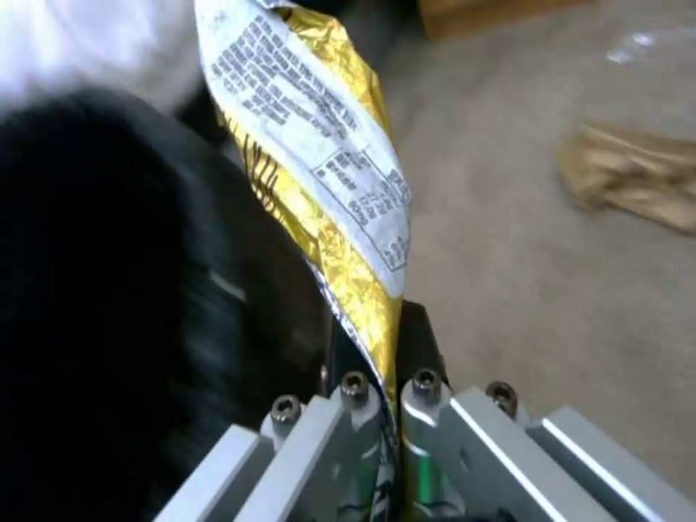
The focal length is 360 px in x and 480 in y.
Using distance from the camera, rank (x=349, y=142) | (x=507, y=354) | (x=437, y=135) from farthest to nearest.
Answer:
1. (x=437, y=135)
2. (x=507, y=354)
3. (x=349, y=142)

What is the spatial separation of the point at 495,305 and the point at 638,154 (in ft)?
0.644

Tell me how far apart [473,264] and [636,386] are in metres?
0.210

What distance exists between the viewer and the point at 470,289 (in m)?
0.476

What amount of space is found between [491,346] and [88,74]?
62.6cm

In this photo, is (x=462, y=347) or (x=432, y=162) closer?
(x=462, y=347)

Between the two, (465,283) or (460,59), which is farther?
(460,59)

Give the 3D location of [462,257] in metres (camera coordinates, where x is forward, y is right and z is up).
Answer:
(0.513, 0.163, -0.001)

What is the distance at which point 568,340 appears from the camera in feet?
1.235

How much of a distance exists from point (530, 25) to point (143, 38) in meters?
0.750

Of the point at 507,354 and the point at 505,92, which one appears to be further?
the point at 505,92

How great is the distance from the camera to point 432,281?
519 millimetres

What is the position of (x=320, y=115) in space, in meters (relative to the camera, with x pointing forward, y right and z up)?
(0.118, -0.009, 0.035)

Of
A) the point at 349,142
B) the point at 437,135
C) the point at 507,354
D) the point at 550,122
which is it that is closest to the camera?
the point at 349,142

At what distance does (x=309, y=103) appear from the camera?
0.389 ft

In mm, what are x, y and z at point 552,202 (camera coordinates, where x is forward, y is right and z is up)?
(484, 277, 55)

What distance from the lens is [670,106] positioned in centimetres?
47.2

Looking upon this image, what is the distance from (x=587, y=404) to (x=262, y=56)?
0.368 m

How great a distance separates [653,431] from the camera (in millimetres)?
302

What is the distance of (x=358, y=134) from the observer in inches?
4.67

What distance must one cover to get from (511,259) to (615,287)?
0.378 ft

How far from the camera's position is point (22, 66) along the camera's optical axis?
0.480 meters

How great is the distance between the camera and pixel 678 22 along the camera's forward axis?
548 mm
